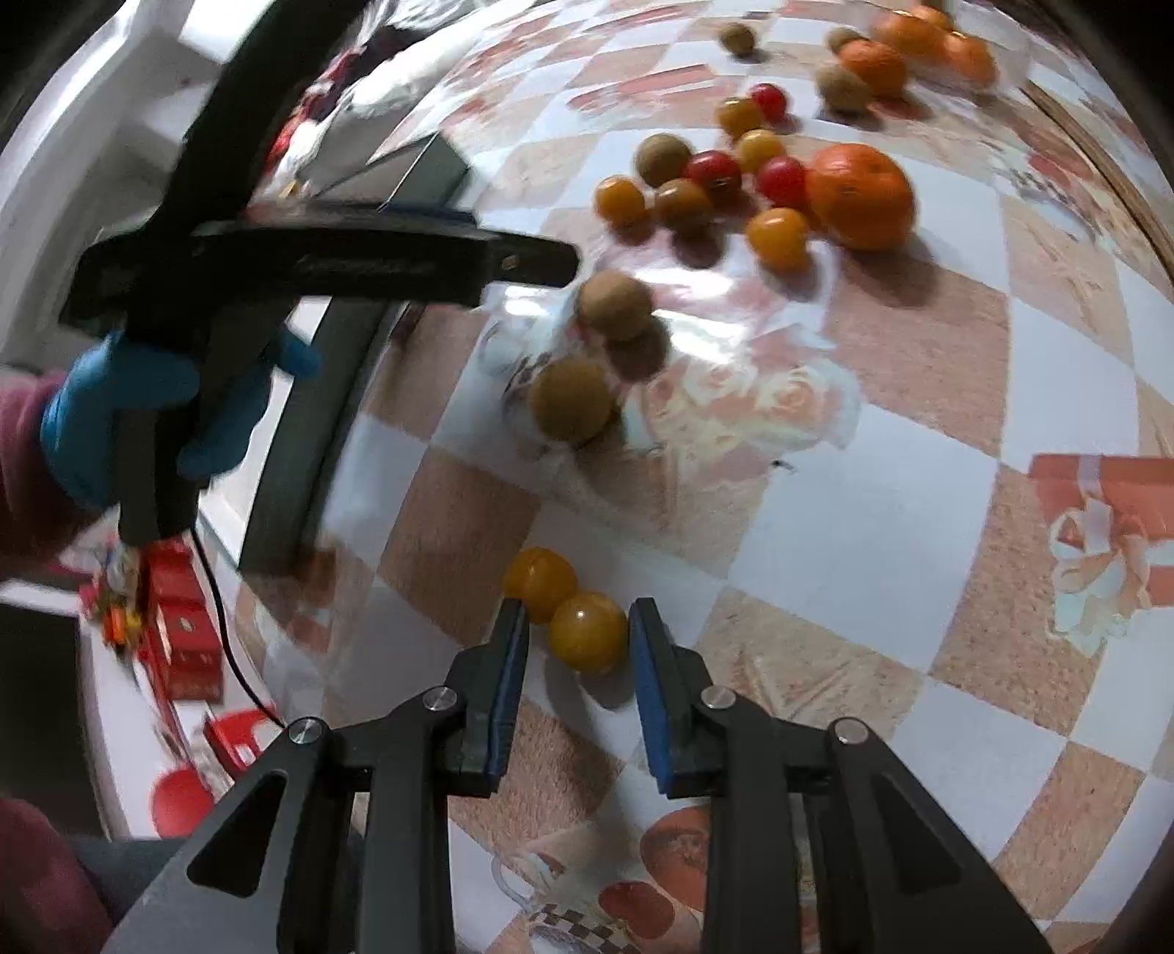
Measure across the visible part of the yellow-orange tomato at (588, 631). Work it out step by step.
True size ≈ 2.3 cm
Endpoints: (588, 591), (588, 674)
Size in pixels = 674 - 591 = 83 px
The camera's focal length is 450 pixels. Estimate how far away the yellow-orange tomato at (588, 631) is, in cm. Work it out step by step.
Depth = focal length · true size / size in pixels = 450 · 2.3 / 83 = 12.5 cm
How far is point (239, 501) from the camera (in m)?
0.27
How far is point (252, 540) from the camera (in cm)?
19.2
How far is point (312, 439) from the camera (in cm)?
21.2
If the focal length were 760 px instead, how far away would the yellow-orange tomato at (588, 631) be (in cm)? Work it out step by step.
Depth = focal length · true size / size in pixels = 760 · 2.3 / 83 = 21.1 cm
